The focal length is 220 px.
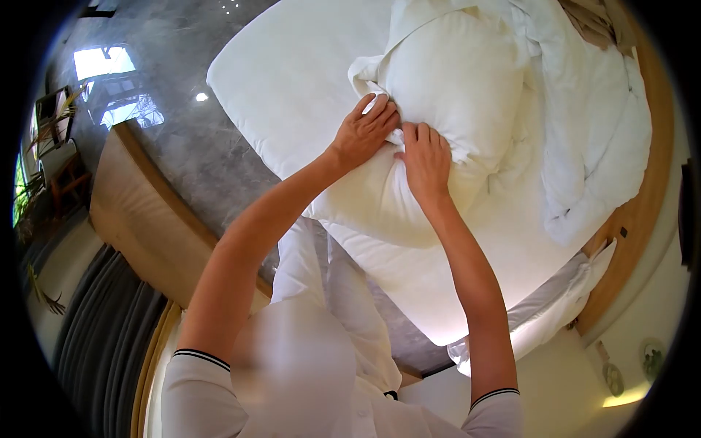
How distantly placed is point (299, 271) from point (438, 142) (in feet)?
1.611

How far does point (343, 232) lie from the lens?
638 mm

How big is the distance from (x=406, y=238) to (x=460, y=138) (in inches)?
11.14

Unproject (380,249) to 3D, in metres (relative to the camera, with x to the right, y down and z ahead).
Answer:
(0.074, 0.105, 0.684)

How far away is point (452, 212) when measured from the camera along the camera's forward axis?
371 mm

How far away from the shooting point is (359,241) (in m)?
0.657

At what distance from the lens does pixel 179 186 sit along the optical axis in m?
1.046

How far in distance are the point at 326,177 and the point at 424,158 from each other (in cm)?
17.8

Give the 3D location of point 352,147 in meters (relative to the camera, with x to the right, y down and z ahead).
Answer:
(-0.006, -0.127, 0.408)

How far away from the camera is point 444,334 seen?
1.130m

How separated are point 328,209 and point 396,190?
0.149 metres

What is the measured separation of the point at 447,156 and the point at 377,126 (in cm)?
14.2

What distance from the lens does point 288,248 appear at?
67.8cm

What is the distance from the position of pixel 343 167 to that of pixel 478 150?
0.856 ft

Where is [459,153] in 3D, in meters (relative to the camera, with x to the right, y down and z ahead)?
(0.194, -0.116, 0.376)

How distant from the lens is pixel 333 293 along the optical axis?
2.409 feet

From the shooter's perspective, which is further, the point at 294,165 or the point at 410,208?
the point at 294,165

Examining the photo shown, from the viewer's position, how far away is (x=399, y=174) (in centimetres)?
46.3

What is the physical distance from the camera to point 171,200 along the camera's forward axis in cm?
101.7
